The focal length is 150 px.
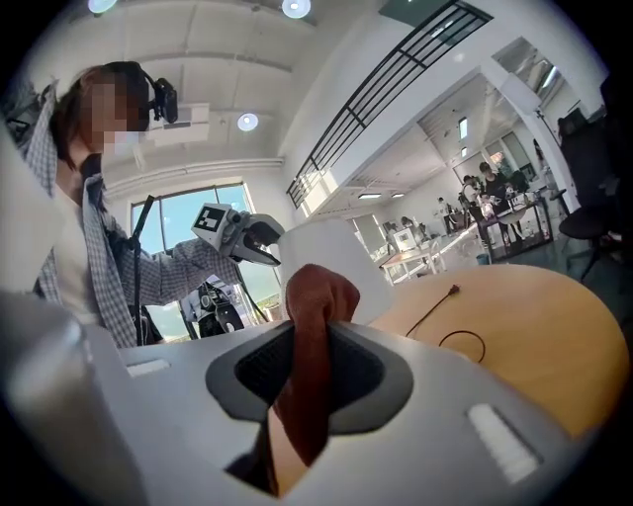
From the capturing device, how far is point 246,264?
12.416ft

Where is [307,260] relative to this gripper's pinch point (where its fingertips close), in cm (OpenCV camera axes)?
(-0.3, -3.7, 11.0)

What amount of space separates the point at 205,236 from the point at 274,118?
499.0cm

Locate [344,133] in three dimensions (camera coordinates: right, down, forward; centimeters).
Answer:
(61.9, -234.9, 256.0)

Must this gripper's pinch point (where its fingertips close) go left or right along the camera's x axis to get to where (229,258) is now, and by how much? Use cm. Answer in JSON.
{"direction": "left", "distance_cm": 15.9}

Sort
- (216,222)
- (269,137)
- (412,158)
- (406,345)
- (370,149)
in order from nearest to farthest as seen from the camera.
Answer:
(406,345) < (216,222) < (370,149) < (412,158) < (269,137)

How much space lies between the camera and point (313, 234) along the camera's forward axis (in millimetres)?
226

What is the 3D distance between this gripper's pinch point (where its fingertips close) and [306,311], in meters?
0.01

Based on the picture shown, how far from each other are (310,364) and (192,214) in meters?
4.73

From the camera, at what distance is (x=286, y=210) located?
4364mm

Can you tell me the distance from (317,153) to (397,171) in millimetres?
2109

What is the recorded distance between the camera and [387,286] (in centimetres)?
20.5

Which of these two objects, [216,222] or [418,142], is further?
[418,142]

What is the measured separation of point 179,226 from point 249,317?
3.02m

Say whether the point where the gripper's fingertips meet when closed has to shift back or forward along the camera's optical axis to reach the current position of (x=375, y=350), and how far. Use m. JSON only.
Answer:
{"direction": "back", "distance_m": 0.043}

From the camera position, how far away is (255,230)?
289 millimetres

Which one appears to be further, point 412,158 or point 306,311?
point 412,158

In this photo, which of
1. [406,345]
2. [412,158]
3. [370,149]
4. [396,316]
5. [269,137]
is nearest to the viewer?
[406,345]

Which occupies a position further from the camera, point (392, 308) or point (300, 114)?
point (300, 114)

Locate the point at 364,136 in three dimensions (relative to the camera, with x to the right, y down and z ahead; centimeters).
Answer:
(89.0, -199.7, 220.6)

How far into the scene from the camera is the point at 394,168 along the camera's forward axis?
10.390 feet

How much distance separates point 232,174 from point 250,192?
32.17 inches

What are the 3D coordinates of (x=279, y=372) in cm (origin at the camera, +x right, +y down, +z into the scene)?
(-2.2, 7.7, 7.7)

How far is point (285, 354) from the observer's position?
0.08 m

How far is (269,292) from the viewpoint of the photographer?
384.5 centimetres

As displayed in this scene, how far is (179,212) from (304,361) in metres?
4.87

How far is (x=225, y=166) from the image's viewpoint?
360.1cm
